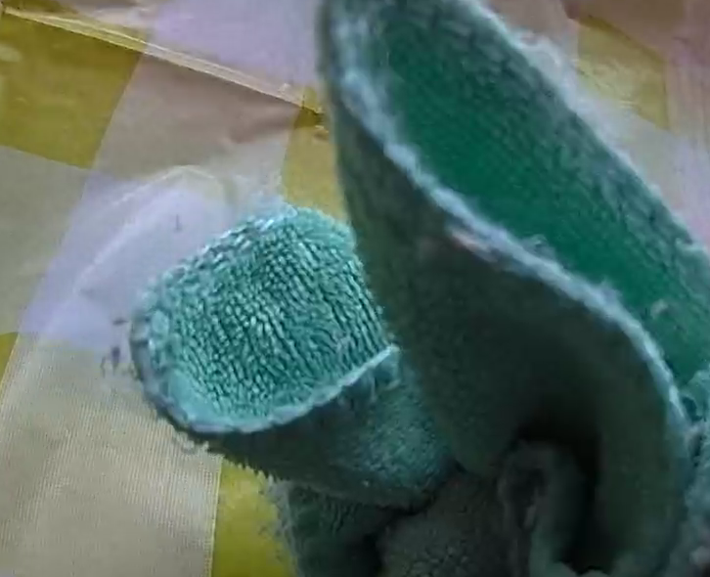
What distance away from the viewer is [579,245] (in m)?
0.056

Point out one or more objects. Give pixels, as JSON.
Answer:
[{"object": "green terry cloth", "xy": [529, 363]}]

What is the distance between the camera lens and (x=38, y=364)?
12.9 cm

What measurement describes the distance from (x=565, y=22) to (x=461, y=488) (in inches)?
10.31

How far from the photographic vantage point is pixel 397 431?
7.1 cm

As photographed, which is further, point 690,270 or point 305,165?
point 305,165

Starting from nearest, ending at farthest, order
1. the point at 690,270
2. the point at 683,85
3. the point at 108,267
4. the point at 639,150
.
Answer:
the point at 690,270, the point at 108,267, the point at 639,150, the point at 683,85

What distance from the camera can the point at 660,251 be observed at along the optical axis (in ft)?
0.184

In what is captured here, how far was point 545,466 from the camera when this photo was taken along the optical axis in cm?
6.1

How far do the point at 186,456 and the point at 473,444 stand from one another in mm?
82

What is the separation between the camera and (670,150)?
10.03 inches

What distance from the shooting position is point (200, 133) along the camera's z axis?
17.9cm

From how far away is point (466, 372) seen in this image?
61mm

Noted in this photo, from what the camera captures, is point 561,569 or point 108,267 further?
point 108,267

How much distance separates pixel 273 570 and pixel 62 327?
7.7 cm

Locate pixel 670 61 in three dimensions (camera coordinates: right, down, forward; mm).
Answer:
(160, -133, 281)

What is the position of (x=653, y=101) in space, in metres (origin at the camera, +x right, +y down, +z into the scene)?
(0.141, -0.100, 0.265)
